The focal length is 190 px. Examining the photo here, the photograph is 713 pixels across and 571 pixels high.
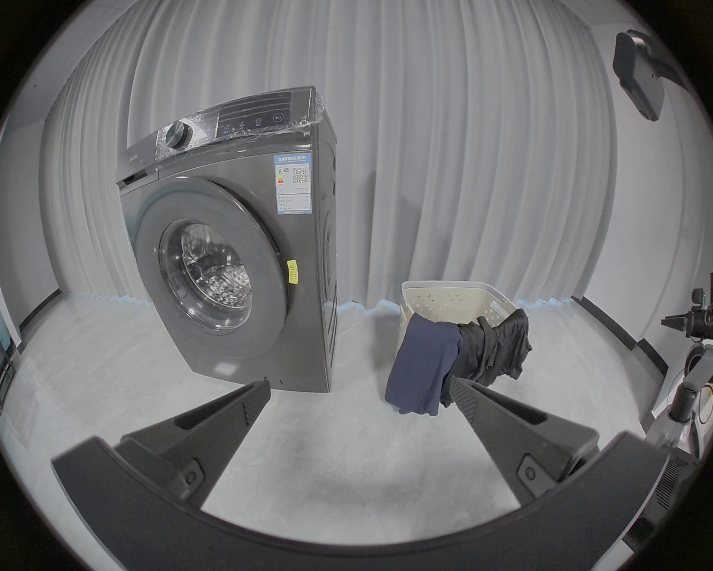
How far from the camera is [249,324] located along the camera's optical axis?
0.433 meters

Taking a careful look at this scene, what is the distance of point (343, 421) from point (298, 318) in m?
0.386

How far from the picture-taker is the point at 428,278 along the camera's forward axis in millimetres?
1050

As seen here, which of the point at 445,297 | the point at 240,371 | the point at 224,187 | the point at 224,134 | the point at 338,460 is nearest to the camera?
the point at 224,134

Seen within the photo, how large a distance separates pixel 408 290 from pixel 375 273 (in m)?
0.370

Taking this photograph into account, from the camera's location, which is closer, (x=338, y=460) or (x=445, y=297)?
(x=338, y=460)

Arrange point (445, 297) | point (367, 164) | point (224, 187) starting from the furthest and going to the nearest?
point (367, 164) → point (445, 297) → point (224, 187)

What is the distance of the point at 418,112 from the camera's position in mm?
659

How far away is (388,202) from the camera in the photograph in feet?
2.899

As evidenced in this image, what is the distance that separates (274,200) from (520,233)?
125.0cm

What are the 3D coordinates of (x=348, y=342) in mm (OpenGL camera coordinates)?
(-39, -268, -881)

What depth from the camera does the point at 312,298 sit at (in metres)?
0.433

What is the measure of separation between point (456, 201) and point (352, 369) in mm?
895

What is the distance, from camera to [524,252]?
0.979m

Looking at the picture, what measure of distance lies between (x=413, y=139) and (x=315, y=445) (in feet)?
4.044

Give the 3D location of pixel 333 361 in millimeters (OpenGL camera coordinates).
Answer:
(-95, -322, -774)

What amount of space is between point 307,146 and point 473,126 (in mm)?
869

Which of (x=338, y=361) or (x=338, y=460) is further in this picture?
(x=338, y=361)

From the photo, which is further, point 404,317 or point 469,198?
point 469,198

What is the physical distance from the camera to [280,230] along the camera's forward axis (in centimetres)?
35.8

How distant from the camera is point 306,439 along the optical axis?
1.597 ft

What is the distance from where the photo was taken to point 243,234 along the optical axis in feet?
1.056

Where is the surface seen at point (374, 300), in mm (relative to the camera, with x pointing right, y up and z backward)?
(106, -87, -1107)
